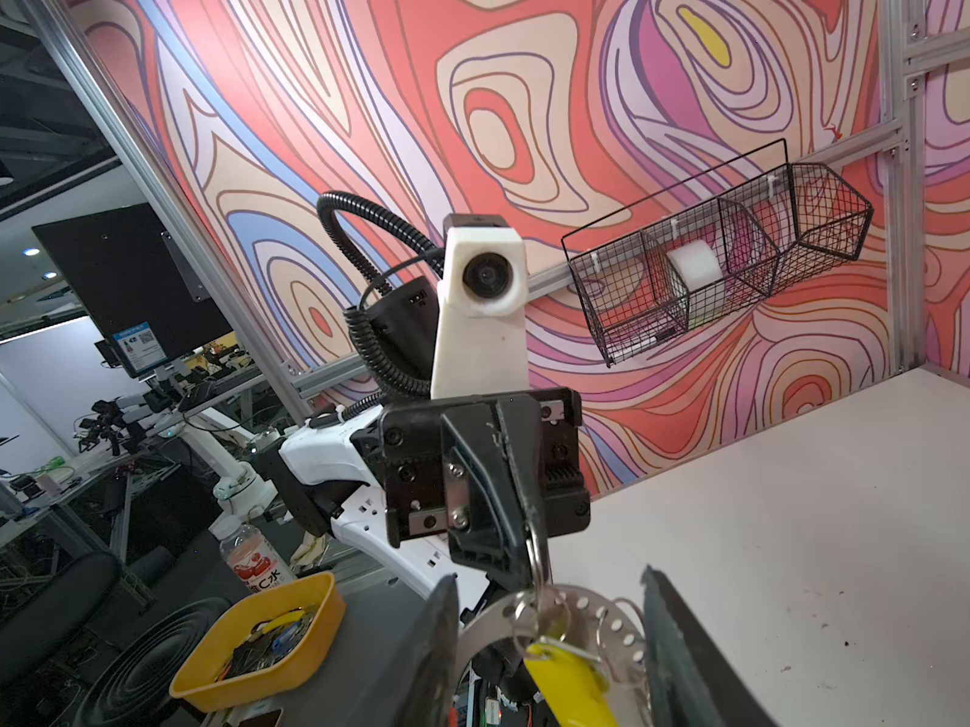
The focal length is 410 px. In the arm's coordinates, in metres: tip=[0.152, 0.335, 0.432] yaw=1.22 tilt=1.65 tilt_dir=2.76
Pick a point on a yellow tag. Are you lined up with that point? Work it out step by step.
Yellow tag: at (574, 687)
Spot straight below the gripper: (584, 698)
Error right in the image ≈ -0.004 m
Error up in the image ≈ 0.004 m
Image right, in the arm's axes = (cos(yaw), sin(yaw)) = (cos(1.22), sin(1.22)) = (0.344, 0.939)
Image up, in the arm's axes = (-sin(yaw), cos(yaw)) = (-0.939, 0.344)
Move = error right × image right + error up × image up = -0.004 × (0.344, 0.939) + 0.004 × (-0.939, 0.344) = (-0.005, -0.002) m
Target = tip + move = (0.152, 0.335) + (-0.005, -0.002) = (0.147, 0.333) m
Length of the move = √((-0.005)² + (-0.002)²) = 0.005 m
Lined up (within 0.02 m)? 0.005 < 0.02, so yes
